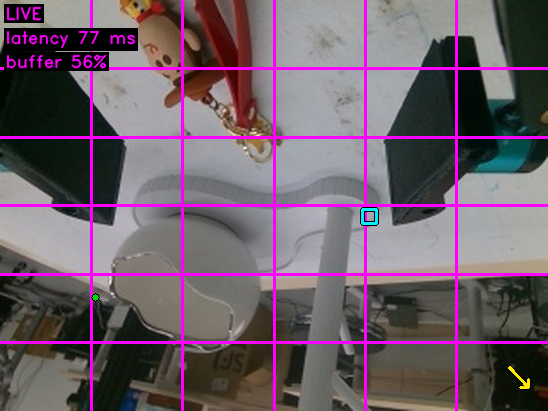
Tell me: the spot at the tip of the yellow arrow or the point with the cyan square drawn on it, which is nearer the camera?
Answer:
point with the cyan square drawn on it
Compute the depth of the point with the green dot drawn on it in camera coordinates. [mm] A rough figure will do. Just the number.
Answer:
3553
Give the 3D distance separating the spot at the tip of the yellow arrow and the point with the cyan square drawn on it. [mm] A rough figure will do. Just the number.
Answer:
2415
